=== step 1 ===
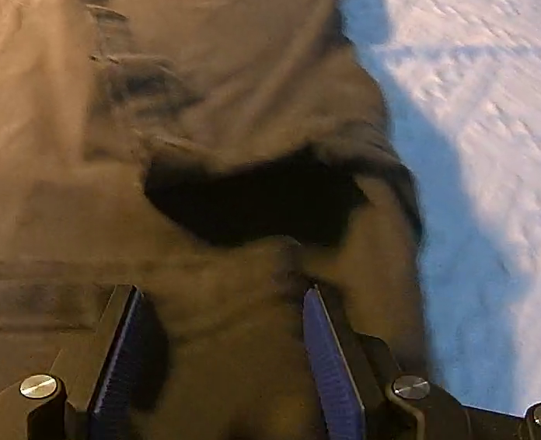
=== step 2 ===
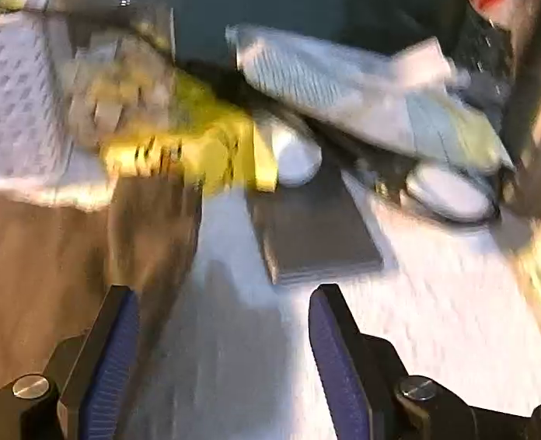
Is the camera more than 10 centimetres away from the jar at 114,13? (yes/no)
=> yes
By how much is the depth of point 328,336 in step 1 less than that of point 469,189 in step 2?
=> 18.8 centimetres
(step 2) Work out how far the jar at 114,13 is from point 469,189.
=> 23.2 centimetres
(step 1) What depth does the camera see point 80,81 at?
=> 23.1 centimetres
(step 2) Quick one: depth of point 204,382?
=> 20.5 centimetres
